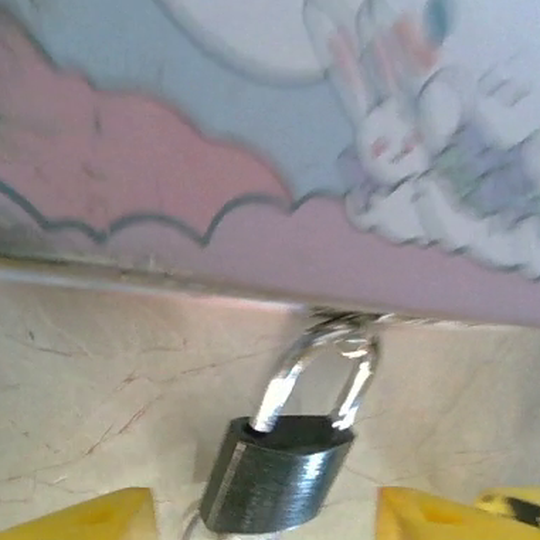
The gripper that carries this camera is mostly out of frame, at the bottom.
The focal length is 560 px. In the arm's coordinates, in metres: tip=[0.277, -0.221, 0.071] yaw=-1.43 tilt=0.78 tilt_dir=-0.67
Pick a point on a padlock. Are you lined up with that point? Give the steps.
Padlock: pixel (278, 472)
Where the gripper would land if it went straight down: (140, 462)
Offset right in the picture ~ 0.020 m
Offset up in the picture ~ 0.000 m
Picture right, in the arm's axes = (cos(yaw), sin(yaw)) = (cos(-1.43), sin(-1.43)) = (0.140, -0.990)
Picture up, in the arm's axes = (-sin(yaw), cos(yaw)) = (0.990, 0.140)
Move = offset right * picture right + offset up * picture up = 0.020 * (0.140, -0.990) + 0.000 * (0.990, 0.140) = (0.003, -0.020) m
Goal = tip + move = (0.277, -0.221) + (0.003, -0.020) = (0.280, -0.241) m
Length of the move = sqrt(0.003**2 + (-0.020)**2) = 0.02022 m
Lined up (within 0.02 m)? 0.02022 >= 0.02, so no
